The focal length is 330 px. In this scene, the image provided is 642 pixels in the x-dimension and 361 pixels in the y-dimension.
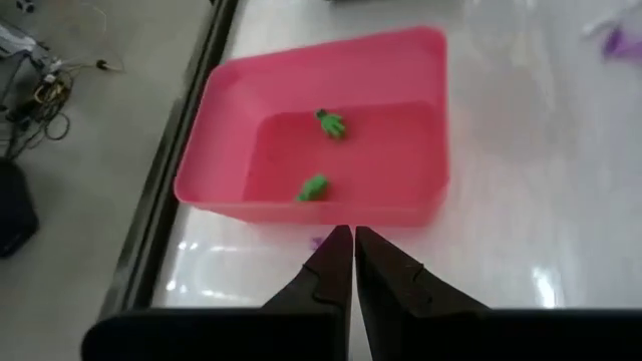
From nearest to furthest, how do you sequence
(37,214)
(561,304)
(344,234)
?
(344,234) → (561,304) → (37,214)

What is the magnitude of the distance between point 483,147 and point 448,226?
0.064 m

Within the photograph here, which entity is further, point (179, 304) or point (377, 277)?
point (179, 304)

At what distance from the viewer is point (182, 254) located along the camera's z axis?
0.289m

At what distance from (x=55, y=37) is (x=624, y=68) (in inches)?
142.50

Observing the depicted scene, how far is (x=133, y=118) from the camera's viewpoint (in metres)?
1.865

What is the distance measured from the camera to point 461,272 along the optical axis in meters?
0.208

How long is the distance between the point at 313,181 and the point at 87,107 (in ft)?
7.977

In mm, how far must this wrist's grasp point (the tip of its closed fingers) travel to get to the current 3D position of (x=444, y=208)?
139

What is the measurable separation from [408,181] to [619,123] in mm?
138

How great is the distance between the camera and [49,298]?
1.536 meters

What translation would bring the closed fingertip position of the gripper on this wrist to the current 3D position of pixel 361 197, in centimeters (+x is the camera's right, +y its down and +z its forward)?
(1.9, -0.9, 14.1)

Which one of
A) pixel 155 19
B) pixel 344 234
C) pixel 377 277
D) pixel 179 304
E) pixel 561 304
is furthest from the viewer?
pixel 155 19

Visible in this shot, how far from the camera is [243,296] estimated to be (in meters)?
0.253

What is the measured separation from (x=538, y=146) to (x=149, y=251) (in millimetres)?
319

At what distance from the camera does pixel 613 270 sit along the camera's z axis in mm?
181

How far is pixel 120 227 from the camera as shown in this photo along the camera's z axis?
5.112ft

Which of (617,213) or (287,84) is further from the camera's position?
(287,84)

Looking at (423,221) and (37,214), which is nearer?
(423,221)

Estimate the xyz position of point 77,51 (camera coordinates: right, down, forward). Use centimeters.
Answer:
(-186.9, -100.2, 243.9)

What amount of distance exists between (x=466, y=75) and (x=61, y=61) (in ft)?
10.299

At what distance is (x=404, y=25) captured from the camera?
30.6cm

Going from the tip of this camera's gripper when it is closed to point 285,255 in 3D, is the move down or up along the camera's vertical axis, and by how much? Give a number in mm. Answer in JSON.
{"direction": "down", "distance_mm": 37}

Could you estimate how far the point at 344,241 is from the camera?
91 mm

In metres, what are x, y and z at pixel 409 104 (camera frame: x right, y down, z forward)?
(0.071, -0.065, 0.268)

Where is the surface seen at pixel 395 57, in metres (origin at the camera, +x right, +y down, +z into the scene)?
(0.052, -0.091, 0.234)

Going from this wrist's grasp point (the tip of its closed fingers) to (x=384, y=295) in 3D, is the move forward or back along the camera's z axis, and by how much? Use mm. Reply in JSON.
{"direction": "back", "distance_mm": 39}
